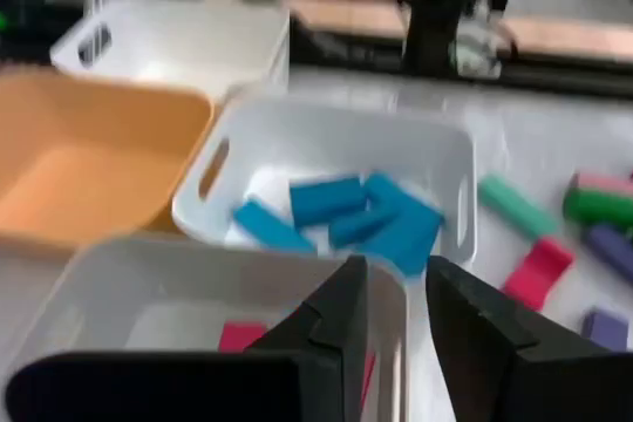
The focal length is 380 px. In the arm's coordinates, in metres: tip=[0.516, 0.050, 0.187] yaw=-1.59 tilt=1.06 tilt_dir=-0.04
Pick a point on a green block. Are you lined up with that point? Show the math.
Green block: pixel (593, 206)
Spot straight below the gripper: (362, 416)
Offset right in the image ≈ 0.203 m
Offset up in the image ≈ 0.160 m
Image right, in the arm's axes = (cos(yaw), sin(yaw)) = (cos(-1.59), sin(-1.59)) = (-0.019, -1.000)
Image up, in the arm's axes = (-sin(yaw), cos(yaw)) = (1.000, -0.019)
Move = offset right × image right + offset up × image up = 0.203 × (-0.019, -1.000) + 0.160 × (1.000, -0.019) = (0.156, -0.206) m
Target = tip + move = (0.516, 0.050) + (0.156, -0.206) = (0.672, -0.156) m
Distance to move = √(0.156² + (-0.206)²) = 0.258 m
Lined up (within 0.02 m)? 0.258 ≥ 0.02, so no
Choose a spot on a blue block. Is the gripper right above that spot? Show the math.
Blue block: pixel (325, 199)
Spot straight below the gripper: (362, 416)
Offset right in the image ≈ -0.031 m
Offset up in the image ≈ 0.147 m
Image right, in the arm's axes = (cos(yaw), sin(yaw)) = (cos(-1.59), sin(-1.59)) = (-0.019, -1.000)
Image up, in the arm's axes = (-sin(yaw), cos(yaw)) = (1.000, -0.019)
Move = offset right × image right + offset up × image up = -0.031 × (-0.019, -1.000) + 0.147 × (1.000, -0.019) = (0.148, 0.028) m
Target = tip + move = (0.516, 0.050) + (0.148, 0.028) = (0.664, 0.078) m
Distance to move = √(0.148² + 0.028²) = 0.151 m
Lined up (within 0.02 m)? 0.151 ≥ 0.02, so no
